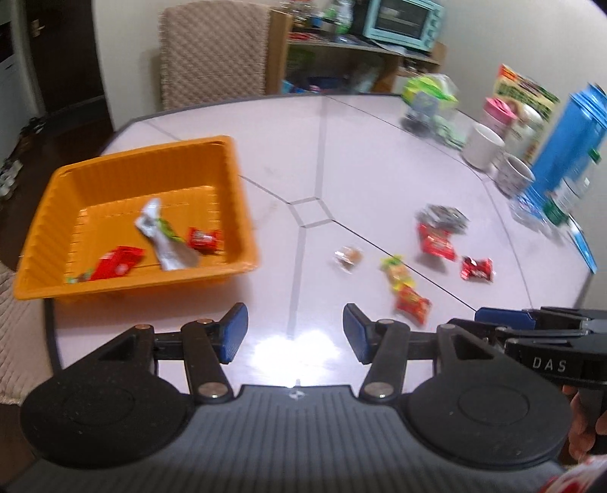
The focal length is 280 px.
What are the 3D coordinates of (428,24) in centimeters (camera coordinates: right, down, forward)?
(67.7, -110.7, 101.3)

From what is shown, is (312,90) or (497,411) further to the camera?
(312,90)

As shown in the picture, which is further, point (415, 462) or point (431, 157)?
point (431, 157)

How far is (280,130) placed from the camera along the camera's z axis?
51.6 cm

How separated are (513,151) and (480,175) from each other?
131 millimetres

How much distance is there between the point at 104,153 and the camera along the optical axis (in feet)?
1.394

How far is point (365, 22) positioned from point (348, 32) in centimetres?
14.3

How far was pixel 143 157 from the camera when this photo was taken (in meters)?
0.332

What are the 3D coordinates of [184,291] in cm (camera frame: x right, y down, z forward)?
(-12.2, 5.7, 29.1)

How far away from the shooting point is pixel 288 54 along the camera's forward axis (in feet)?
4.079

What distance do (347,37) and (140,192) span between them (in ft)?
3.894

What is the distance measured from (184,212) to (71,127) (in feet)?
8.115

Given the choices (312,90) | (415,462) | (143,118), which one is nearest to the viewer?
(415,462)

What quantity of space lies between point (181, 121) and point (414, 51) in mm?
1314

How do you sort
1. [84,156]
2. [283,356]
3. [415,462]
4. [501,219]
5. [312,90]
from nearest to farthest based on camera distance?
1. [415,462]
2. [283,356]
3. [501,219]
4. [312,90]
5. [84,156]

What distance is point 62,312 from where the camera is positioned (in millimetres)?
245

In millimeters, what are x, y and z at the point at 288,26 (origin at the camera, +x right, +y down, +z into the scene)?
(-26, -768, 805)

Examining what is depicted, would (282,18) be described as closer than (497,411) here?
No

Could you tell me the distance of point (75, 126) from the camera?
5.758 ft

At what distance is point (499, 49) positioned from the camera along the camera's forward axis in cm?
81.0

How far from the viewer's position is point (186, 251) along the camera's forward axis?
29.0cm

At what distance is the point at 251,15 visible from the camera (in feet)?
2.808

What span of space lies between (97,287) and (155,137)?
36.2cm
